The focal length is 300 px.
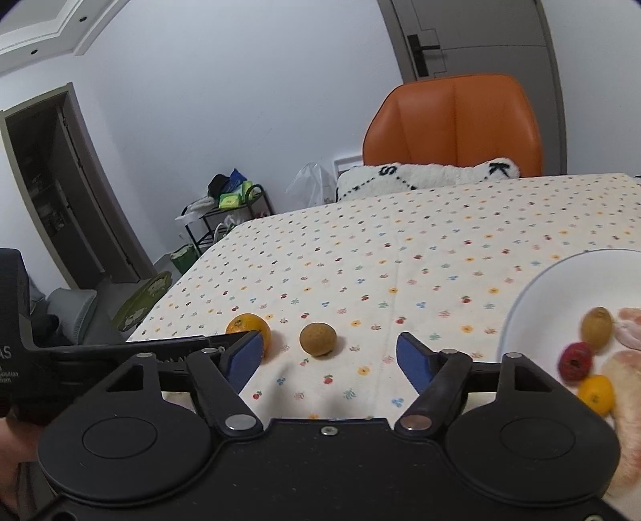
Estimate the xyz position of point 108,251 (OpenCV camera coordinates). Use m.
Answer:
(-2.249, -0.133, 2.443)

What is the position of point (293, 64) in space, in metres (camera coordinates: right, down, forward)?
(-0.198, -1.108, 1.379)

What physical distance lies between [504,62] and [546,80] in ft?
0.855

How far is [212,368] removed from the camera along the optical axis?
0.080 metres

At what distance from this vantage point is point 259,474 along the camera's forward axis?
0.138 ft

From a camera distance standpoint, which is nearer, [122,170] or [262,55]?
[262,55]

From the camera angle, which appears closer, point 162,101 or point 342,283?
point 342,283

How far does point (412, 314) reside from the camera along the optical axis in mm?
229

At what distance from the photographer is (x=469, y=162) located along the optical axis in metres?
0.644

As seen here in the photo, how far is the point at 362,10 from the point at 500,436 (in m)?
1.721

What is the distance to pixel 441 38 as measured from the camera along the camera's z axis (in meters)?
1.100

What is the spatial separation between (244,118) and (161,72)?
79.0cm

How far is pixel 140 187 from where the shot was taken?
2144 millimetres

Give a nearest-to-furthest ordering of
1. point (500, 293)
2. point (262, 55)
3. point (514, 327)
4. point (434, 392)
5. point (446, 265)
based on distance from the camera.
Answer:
point (434, 392) < point (514, 327) < point (500, 293) < point (446, 265) < point (262, 55)

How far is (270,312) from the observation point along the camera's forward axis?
0.943 ft

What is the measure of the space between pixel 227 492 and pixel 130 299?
9.440 feet

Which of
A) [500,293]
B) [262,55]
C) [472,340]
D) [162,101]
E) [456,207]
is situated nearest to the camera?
[472,340]

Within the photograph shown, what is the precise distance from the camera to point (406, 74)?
4.172 feet

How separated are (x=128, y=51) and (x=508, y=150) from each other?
8.219 feet

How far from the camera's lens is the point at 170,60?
1.456 m

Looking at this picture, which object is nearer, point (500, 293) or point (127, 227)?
point (500, 293)

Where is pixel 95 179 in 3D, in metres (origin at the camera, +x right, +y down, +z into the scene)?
(-2.064, -0.752, 1.968)

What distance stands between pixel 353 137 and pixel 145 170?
5.630 ft
